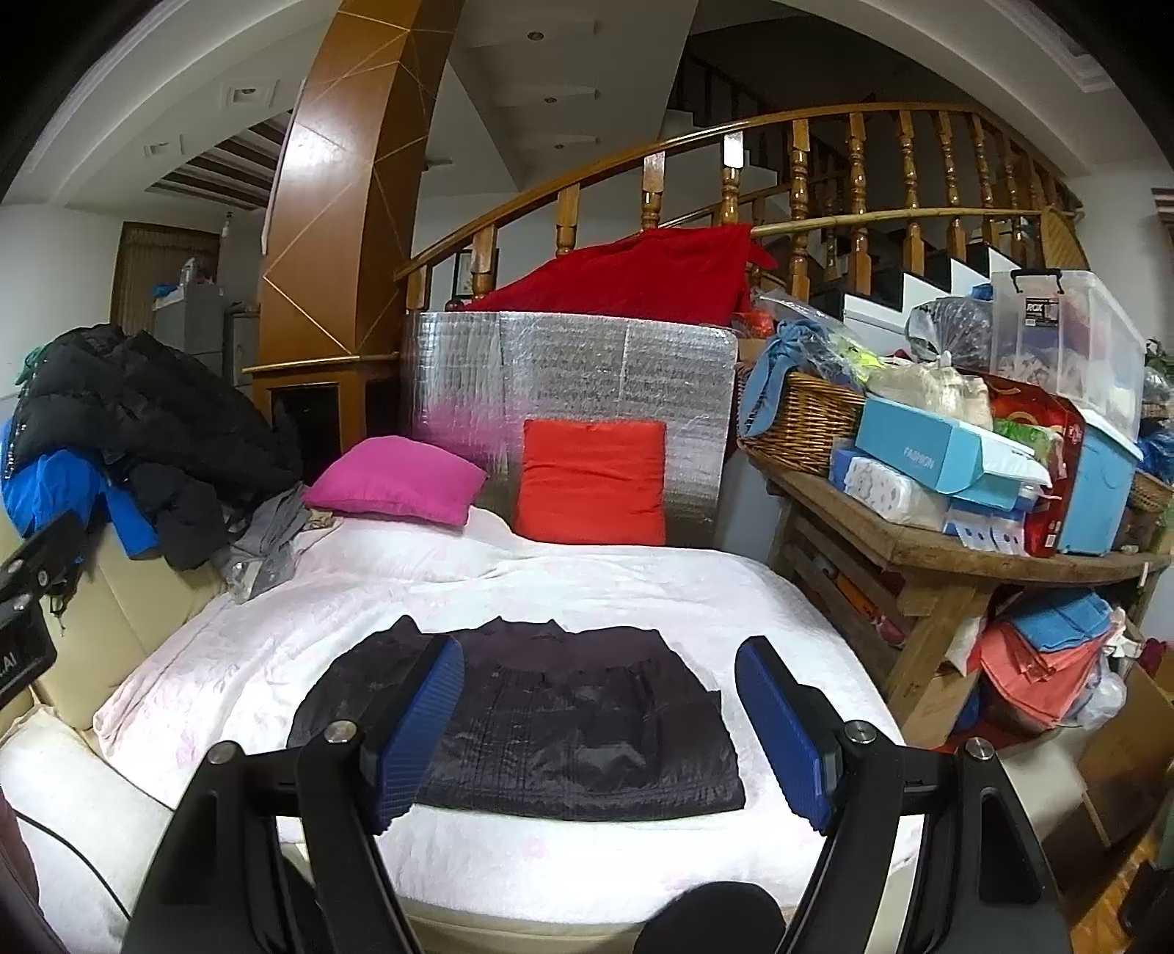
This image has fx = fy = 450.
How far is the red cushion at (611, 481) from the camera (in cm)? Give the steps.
Actual size ≈ 39.1 cm
Opposite edges: (521, 481), (663, 482)
Size in pixels = √((663 - 521)² + (482 - 481)²) = 142 px
Depth = focal length · actual size / size in pixels = 450 · 39.1 / 142 = 123.9 cm
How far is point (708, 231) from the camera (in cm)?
113.8
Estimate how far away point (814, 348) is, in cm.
80.0
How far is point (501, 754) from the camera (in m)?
0.41
